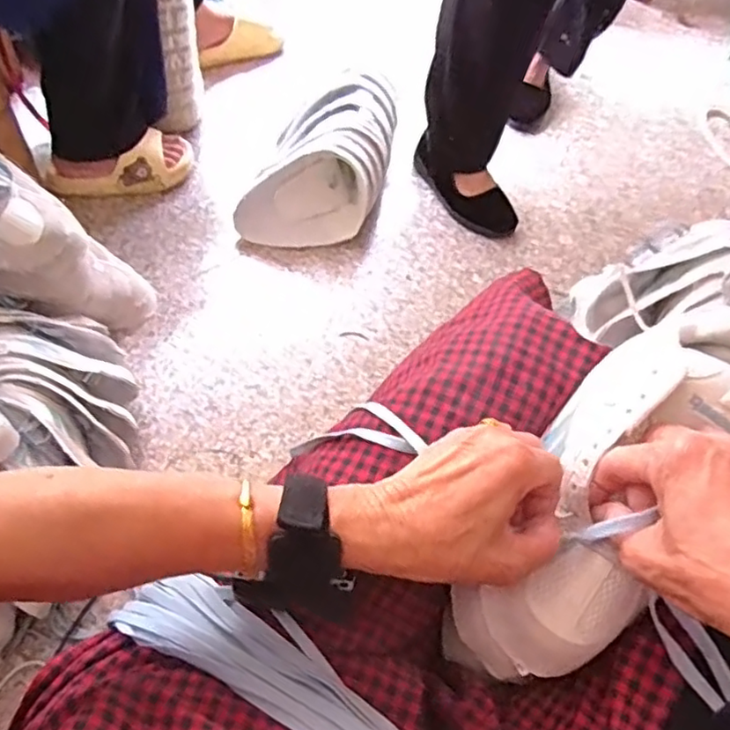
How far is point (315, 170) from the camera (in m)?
0.989
